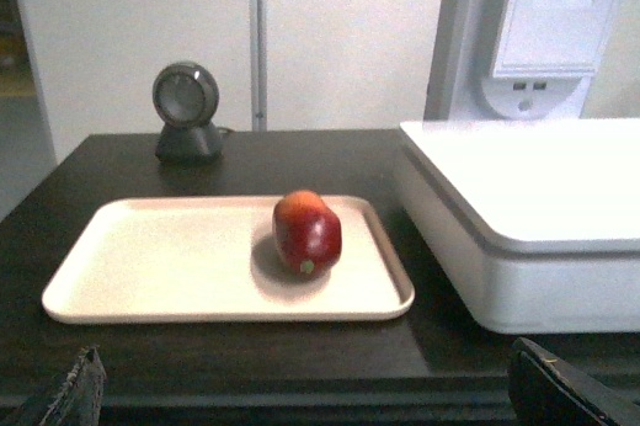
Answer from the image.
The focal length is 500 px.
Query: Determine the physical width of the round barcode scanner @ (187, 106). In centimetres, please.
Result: 8.2 centimetres
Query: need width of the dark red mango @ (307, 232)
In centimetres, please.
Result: Just about 5.7 centimetres.
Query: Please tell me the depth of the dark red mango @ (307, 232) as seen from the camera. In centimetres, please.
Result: 41.1 centimetres.
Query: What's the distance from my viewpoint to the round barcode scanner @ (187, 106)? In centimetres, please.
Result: Estimated at 69.2 centimetres.
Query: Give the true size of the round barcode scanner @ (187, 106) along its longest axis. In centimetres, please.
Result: Looks like 13.5 centimetres.
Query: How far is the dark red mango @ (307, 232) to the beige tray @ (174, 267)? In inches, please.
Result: About 5.2 inches, straight-line.
